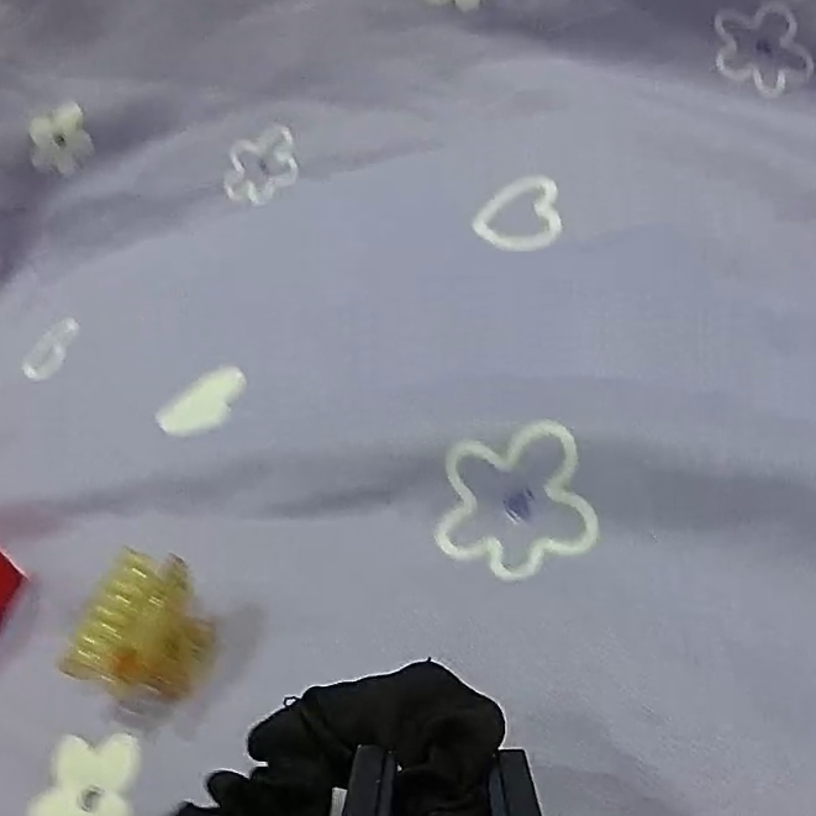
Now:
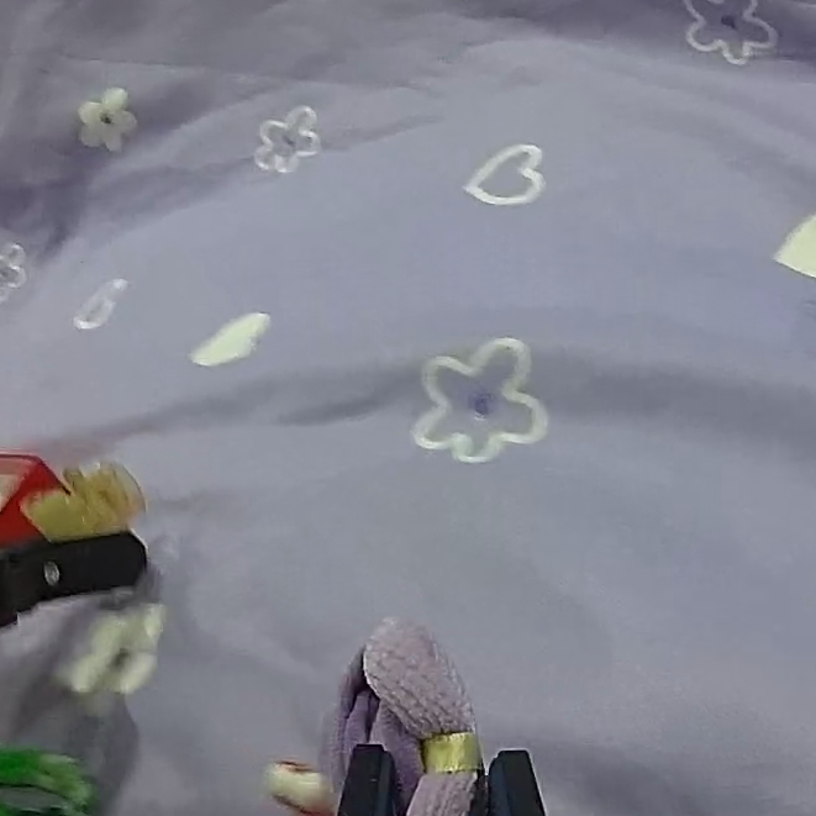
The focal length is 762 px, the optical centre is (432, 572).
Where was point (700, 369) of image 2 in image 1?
[786, 473]
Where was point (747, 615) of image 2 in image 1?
out of view
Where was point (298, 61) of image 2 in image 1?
[274, 76]
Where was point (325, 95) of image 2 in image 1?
[305, 115]
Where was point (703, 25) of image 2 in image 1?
[734, 49]
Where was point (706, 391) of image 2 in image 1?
[794, 501]
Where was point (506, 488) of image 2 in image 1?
[559, 614]
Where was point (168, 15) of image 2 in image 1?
[131, 24]
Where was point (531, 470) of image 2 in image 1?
[584, 591]
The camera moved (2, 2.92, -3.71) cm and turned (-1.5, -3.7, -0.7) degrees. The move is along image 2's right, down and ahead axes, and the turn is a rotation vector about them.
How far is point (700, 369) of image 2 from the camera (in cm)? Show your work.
Same point in image 1: (786, 473)
Lens distortion: too large to triangulate
Depth: about 19.4 cm
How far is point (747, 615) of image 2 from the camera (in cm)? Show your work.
Same point in image 1: out of view, so can't triangulate
Depth: about 16.1 cm
